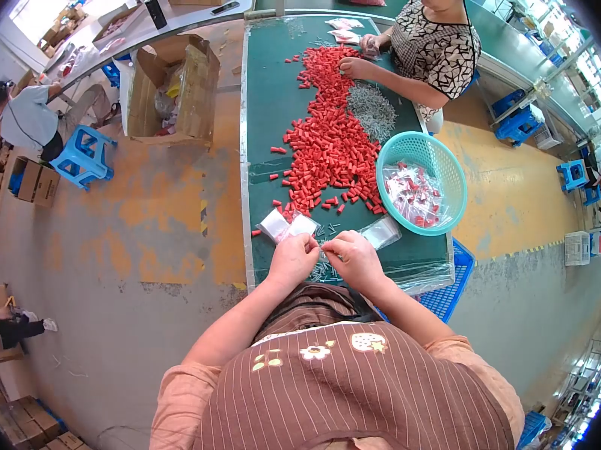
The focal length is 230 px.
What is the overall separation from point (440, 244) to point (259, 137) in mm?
620

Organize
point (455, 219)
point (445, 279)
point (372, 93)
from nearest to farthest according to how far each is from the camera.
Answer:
1. point (455, 219)
2. point (445, 279)
3. point (372, 93)

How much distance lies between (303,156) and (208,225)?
3.080 feet

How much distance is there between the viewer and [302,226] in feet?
1.89

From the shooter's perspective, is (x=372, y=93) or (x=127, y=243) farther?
(x=127, y=243)

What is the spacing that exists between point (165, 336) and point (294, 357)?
55.87 inches

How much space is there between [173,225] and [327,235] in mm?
1160

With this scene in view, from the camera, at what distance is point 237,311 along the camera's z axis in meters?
0.34

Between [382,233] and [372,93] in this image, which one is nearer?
[382,233]

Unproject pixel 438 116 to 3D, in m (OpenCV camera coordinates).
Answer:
(0.690, -0.539, 0.912)

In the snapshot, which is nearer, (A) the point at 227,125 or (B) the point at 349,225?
(B) the point at 349,225

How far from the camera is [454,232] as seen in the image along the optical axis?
1457mm

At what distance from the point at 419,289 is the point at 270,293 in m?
0.46

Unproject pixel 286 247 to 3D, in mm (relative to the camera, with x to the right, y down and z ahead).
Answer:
(-25, 40, 402)

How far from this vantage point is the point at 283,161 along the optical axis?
24.49 inches

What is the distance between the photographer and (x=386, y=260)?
0.59m

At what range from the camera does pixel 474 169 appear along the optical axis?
57.05 inches

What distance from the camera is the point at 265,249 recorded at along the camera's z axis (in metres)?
0.59

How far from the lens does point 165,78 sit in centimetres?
114.2

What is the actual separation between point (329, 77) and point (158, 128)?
1207 millimetres

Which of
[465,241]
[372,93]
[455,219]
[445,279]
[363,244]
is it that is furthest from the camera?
[465,241]

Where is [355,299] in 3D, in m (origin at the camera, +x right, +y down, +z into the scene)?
(0.109, 0.145, 0.430)

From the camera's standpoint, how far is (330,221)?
1.961 ft
